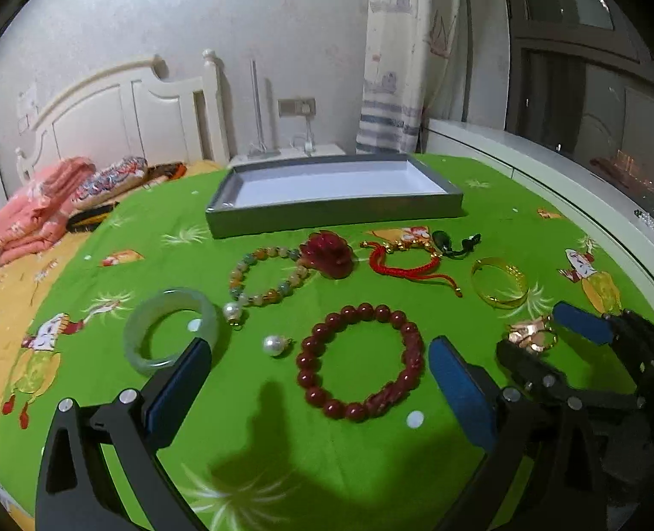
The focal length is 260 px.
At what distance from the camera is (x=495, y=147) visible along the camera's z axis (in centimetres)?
46.7

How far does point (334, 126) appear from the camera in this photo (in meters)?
1.169

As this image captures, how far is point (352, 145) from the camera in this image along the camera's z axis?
1245 mm

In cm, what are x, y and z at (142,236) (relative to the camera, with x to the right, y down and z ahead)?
(-24.0, -3.8, 28.2)

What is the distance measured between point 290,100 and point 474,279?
3.927 ft

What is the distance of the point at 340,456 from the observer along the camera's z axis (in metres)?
0.108

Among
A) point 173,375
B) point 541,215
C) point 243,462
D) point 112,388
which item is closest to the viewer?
point 173,375

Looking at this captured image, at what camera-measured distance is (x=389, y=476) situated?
9.7 centimetres

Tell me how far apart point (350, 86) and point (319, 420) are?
1333mm

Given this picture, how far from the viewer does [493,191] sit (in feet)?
1.207

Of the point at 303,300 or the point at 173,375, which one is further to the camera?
the point at 303,300

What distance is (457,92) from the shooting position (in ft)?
2.230

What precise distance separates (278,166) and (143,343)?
12.76 inches

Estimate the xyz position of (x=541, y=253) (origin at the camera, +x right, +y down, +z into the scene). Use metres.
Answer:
(0.251, -0.014, 0.233)

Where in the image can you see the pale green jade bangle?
(169, 329)

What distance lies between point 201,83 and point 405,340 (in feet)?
4.174

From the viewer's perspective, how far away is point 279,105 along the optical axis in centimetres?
106.2

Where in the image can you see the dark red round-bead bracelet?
(360, 361)

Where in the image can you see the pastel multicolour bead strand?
(265,276)

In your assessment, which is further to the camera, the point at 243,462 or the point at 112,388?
the point at 112,388
